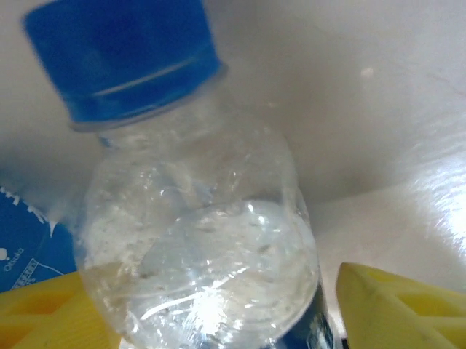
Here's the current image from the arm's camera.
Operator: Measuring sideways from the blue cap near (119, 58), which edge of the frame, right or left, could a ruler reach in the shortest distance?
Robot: left
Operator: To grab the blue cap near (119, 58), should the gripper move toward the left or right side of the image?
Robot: left
